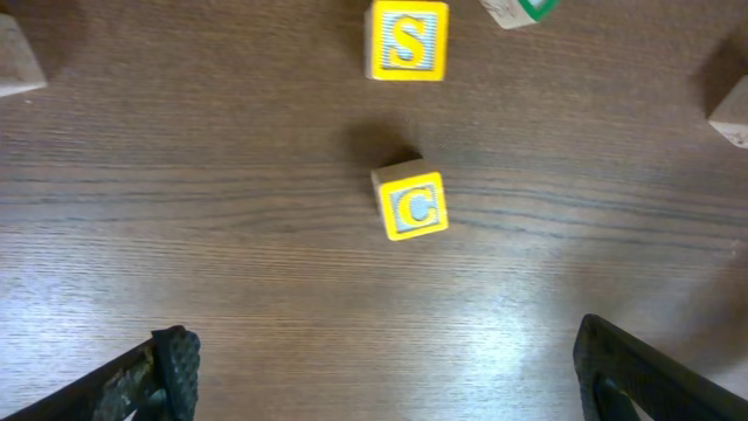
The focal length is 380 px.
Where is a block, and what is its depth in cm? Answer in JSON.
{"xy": [409, 187], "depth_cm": 17.8}
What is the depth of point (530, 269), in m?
0.24
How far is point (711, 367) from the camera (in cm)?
28.8
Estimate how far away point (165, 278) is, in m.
0.21
